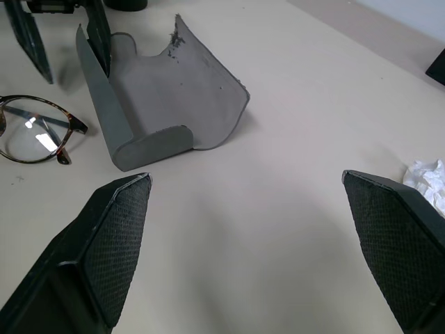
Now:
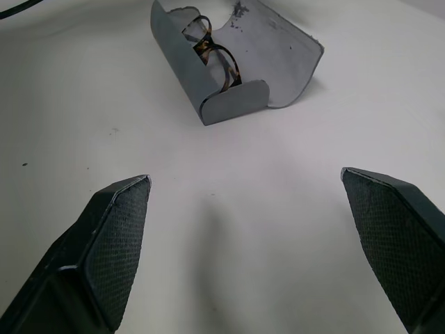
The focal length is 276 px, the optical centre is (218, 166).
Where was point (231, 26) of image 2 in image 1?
[169, 54]
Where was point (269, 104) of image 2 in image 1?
[195, 147]
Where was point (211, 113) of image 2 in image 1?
[127, 160]
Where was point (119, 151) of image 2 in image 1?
[18, 206]
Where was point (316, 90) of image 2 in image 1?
[248, 128]
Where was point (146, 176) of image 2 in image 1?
on the gripper
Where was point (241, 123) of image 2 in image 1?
[163, 168]
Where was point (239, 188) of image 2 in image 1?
[149, 248]
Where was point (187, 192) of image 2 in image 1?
hidden
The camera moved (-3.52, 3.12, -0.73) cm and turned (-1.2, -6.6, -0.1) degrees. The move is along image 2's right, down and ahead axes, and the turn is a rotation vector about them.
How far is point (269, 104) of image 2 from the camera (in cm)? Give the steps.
Same point in image 1: (195, 147)
Lens distortion: small
With the camera's turn undone = (195, 147) rotated by (1.2, 6.6, 0.1) degrees = (227, 141)
Parallax in x = 227 − 269 = -42 px
Pixels from centre = 227 − 218 = 9 px
Depth = (focal length × move right − pixels from centre × move ahead) / parallax = (276 × (-3.52) − 9 × (-0.73)) / (-42) = (-971.52 − (-6.57)) / (-42) = -964.95 / (-42) = 23.0 cm
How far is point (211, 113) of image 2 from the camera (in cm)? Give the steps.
Same point in image 1: (127, 160)
Lens distortion: small
With the camera's turn undone = (127, 160) rotated by (1.2, 6.6, 0.1) degrees = (161, 154)
Parallax in x = 161 − 211 = -50 px
Pixels from centre = 161 − 218 = -57 px
Depth = (focal length × move right − pixels from centre × move ahead) / parallax = (276 × (-3.52) − (-57) × (-0.73)) / (-50) = (-971.52 − 41.61) / (-50) = -1013.13 / (-50) = 20.3 cm
